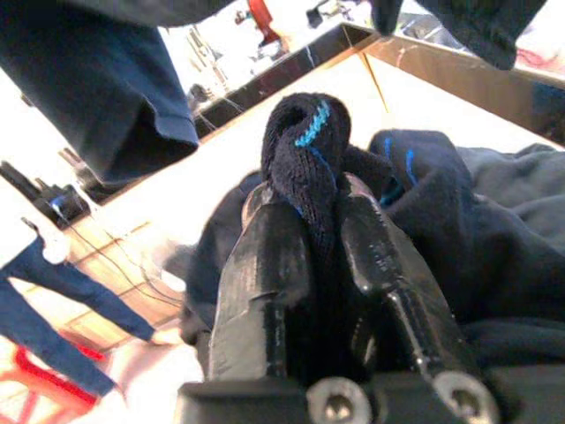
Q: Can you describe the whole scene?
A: Seen from the gripper's viewpoint, two black fingers hold a folded piece of dark knit fabric with blue stitching, and more dark cloth lies behind it and hangs at the top of the view. A pale surface with a raised edge extends behind the cloth. On the left, someone's legs in blue trousers are visible near a red object, with cables nearby.
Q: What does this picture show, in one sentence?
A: A black two-fingered gripper pinches a dark knitted fabric item with bright blue stitching, with more dark fabric behind it.
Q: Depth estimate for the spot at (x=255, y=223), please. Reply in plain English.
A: Relative to the camera, the spot at (x=255, y=223) sits at a depth of 68 mm.
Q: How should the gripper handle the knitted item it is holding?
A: Keep a gentle but secure pinch on the soft fabric and lift it slowly so it doesn't snag or slip.
